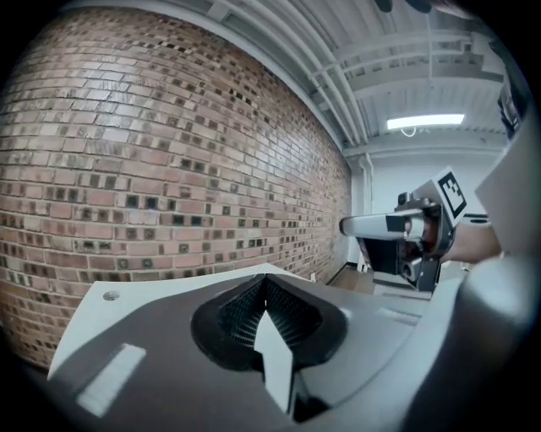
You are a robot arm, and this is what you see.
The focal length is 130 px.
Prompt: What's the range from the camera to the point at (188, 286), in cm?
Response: approximately 38.3 centimeters

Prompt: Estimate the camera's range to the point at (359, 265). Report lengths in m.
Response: approximately 2.218 meters

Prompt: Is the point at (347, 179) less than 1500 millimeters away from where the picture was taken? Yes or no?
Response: no

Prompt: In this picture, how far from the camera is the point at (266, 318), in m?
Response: approximately 0.296 meters

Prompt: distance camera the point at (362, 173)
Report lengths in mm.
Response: approximately 2535 millimeters

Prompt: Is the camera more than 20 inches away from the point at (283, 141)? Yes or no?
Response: yes

